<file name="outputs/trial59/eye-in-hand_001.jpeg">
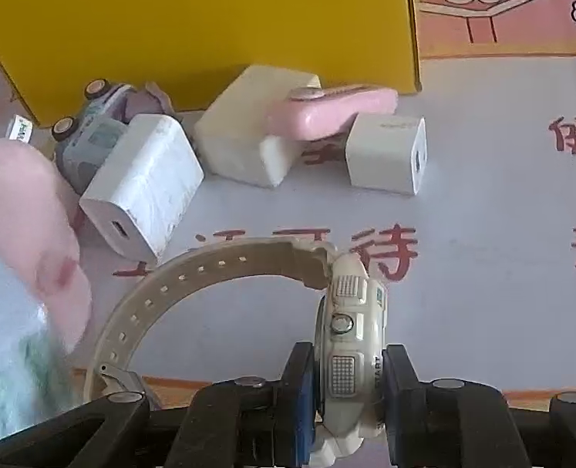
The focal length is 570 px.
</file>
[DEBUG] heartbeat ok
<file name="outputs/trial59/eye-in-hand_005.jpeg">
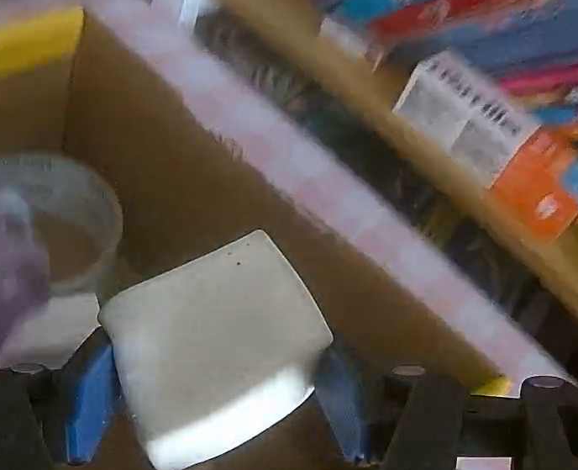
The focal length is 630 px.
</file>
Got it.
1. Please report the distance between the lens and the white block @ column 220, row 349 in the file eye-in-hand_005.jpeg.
Close to 13.1 cm.
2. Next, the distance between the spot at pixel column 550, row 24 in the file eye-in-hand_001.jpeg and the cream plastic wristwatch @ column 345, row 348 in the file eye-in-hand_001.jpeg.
About 26.8 cm.
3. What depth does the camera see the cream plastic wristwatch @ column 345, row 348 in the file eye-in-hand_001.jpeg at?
12.1 cm, roughly.
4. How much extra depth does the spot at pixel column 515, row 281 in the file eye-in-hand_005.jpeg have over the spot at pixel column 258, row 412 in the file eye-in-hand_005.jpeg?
About 39.6 cm further away.
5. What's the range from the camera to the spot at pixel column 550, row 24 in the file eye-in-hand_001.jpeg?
About 29.6 cm.
